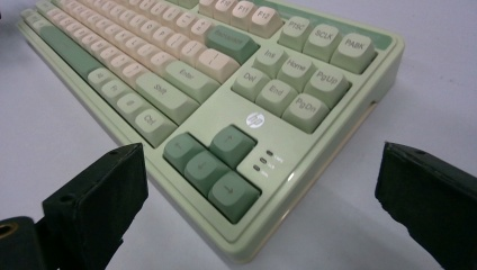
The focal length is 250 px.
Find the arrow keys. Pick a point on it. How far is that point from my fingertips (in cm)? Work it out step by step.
Where the fingertips would meet: at (257, 149), depth ≈ 11.2 cm
Arrow keys: at (214, 165), depth ≈ 11.8 cm
Forward = object depth - fingertip depth = 11.8 - 11.2 = 0.6 cm
Right of the fingertips ≈ -2.0 cm
Down from the fingertips ≈ 0.8 cm
Distance = sqrt(forward^2 + right^2 + down^2) = sqrt(0.6^2 + (-2.0)^2 + 0.8^2) = 2.2 cm
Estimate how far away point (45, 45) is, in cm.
23.3
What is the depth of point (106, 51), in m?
0.194
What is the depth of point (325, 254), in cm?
11.2
